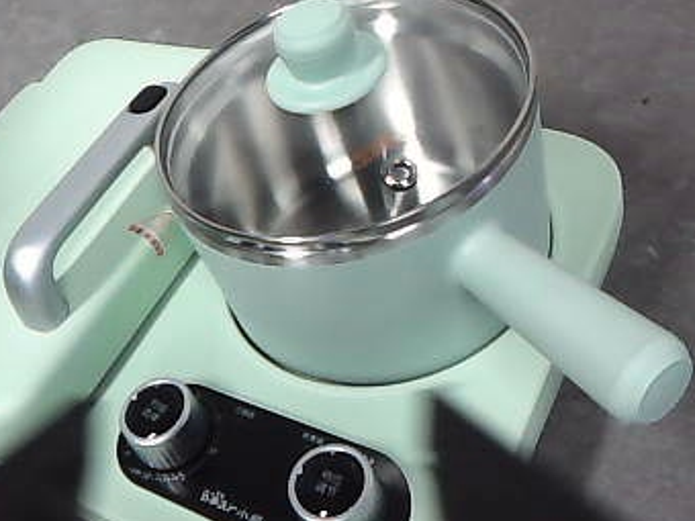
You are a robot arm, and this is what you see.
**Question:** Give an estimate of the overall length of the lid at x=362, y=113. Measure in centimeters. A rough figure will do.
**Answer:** 16 cm.

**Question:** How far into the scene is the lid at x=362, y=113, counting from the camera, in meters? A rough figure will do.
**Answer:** 0.37 m.

